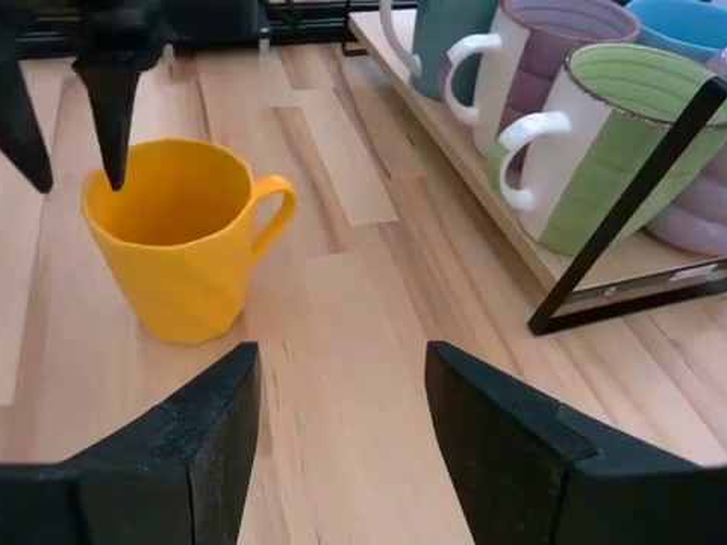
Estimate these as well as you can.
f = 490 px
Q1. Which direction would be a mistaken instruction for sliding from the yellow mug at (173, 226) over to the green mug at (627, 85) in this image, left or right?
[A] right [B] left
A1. B

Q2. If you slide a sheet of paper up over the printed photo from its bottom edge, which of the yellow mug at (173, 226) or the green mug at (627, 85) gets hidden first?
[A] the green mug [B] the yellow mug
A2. B

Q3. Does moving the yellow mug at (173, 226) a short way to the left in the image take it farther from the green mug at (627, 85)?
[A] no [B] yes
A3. B

